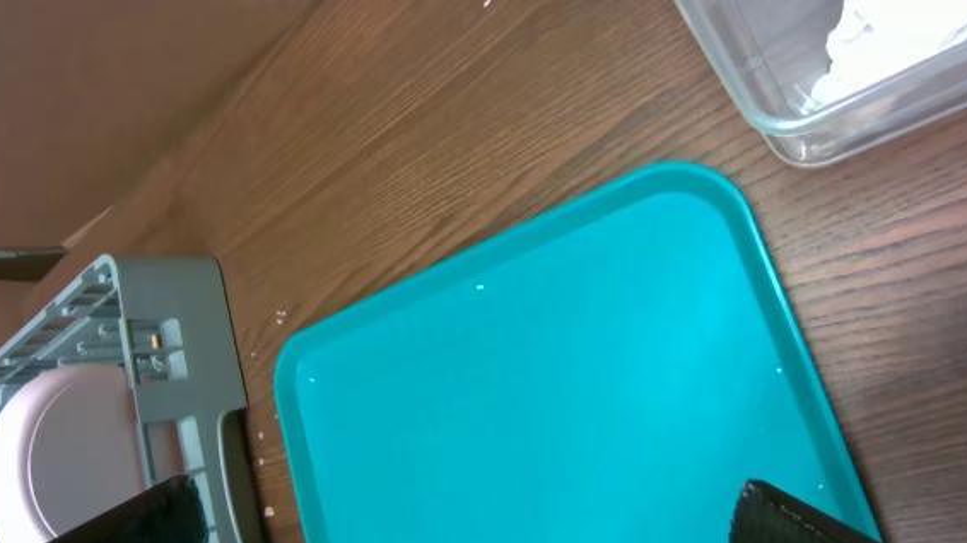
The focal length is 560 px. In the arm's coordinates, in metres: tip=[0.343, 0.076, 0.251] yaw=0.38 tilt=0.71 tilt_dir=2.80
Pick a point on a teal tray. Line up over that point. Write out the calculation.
Teal tray: at (540, 407)
Where the gripper would land: (716, 373)
Gap right in the picture ≈ -0.110 m
Gap up in the picture ≈ -0.029 m
Picture right, in the arm's axes = (cos(yaw), sin(yaw)) = (cos(0.38), sin(0.38)) = (0.929, 0.371)
Picture up, in the arm's axes = (-sin(yaw), cos(yaw)) = (-0.371, 0.929)
Move = gap right × picture right + gap up × picture up = -0.110 × (0.929, 0.371) + (-0.029) × (-0.371, 0.929) = (-0.091, -0.068) m
Target = tip + move = (0.343, 0.076) + (-0.091, -0.068) = (0.252, 0.008) m
Distance to move = √((-0.091)² + (-0.068)²) = 0.114 m
Already lined up (within 0.02 m)? 0.114 ≥ 0.02, so no
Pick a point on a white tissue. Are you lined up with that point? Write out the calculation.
White tissue: at (892, 33)
Where the gripper would land: (716, 373)
Gap right in the picture ≈ 0.077 m
Gap up in the picture ≈ 0.158 m
Picture right, in the arm's axes = (cos(yaw), sin(yaw)) = (cos(0.38), sin(0.38)) = (0.929, 0.371)
Picture up, in the arm's axes = (-sin(yaw), cos(yaw)) = (-0.371, 0.929)
Move = gap right × picture right + gap up × picture up = 0.077 × (0.929, 0.371) + 0.158 × (-0.371, 0.929) = (0.013, 0.175) m
Target = tip + move = (0.343, 0.076) + (0.013, 0.175) = (0.356, 0.251) m
Distance to move = √(0.013² + 0.175²) = 0.175 m
Lined up (within 0.02 m)? 0.175 ≥ 0.02, so no
